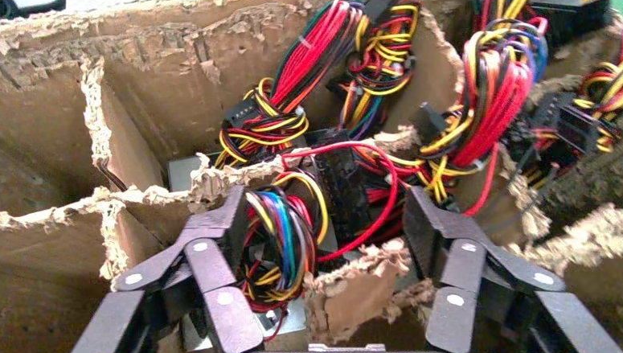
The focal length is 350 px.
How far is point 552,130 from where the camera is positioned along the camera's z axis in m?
0.185

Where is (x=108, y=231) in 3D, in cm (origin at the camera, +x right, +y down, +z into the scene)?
(-9.0, 2.4, 15.3)

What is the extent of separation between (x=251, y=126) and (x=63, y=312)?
19.3 cm

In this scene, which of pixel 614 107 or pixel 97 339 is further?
pixel 614 107

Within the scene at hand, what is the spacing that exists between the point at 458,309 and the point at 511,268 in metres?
0.029

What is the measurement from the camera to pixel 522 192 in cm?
16.9

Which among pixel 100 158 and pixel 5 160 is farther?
pixel 5 160

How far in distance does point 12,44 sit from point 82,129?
0.064m

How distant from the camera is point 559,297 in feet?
0.287

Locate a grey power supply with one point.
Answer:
[282,320]

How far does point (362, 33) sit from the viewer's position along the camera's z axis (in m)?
0.195

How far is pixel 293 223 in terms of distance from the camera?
0.523ft

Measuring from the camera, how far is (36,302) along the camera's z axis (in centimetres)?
22.3

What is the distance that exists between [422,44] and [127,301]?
0.711 feet

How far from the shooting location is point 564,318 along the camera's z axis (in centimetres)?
8.1

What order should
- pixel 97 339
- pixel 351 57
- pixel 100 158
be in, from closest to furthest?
pixel 97 339 < pixel 100 158 < pixel 351 57

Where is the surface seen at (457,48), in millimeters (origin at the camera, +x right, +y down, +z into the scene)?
(106, -94, 261)

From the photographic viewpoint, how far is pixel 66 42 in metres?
0.185
